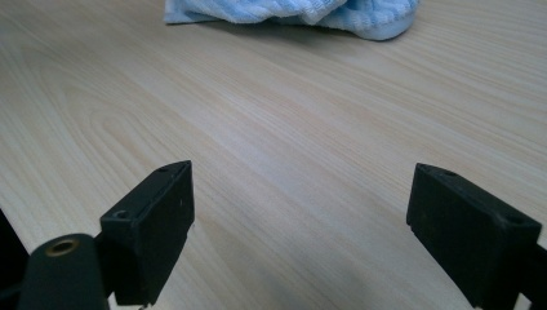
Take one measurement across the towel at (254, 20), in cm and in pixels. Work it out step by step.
Real size ≈ 21.6 cm
Edges: (164, 20), (413, 20)
Size in pixels = 413 - 164 = 249 px
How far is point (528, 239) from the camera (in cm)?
6.1
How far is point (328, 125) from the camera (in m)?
0.180
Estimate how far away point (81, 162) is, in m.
0.169
